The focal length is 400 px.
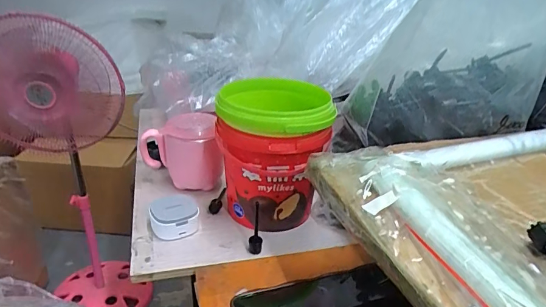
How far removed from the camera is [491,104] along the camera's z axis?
1.364ft

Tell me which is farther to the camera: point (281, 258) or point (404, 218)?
point (281, 258)

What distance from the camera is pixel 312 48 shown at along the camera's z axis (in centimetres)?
55.3

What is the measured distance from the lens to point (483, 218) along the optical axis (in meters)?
0.28

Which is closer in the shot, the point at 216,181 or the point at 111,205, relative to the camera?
the point at 216,181

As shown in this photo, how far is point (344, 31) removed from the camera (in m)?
0.57

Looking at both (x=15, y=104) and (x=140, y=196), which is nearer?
(x=140, y=196)

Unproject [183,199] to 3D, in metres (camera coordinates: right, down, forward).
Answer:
(-0.106, 0.055, 0.484)

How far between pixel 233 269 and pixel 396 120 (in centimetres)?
22.7

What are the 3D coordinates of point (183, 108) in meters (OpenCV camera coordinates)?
(-0.129, -0.064, 0.581)

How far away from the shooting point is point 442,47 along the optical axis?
1.632 feet

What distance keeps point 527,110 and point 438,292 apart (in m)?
0.31

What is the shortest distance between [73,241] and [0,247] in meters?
0.38

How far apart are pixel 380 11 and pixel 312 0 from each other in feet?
0.32

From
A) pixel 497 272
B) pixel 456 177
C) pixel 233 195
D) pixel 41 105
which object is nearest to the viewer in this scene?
pixel 497 272

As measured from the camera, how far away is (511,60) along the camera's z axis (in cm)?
50.1

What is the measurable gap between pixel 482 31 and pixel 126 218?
123.8cm

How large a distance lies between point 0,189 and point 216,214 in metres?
0.86

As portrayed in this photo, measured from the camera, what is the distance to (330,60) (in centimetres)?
56.6

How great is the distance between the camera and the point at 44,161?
5.011 ft

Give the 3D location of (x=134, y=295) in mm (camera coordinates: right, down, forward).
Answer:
(-427, 439, 1250)

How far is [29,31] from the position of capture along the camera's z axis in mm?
908

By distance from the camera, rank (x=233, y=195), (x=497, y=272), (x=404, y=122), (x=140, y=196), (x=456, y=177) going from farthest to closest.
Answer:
1. (x=140, y=196)
2. (x=233, y=195)
3. (x=404, y=122)
4. (x=456, y=177)
5. (x=497, y=272)
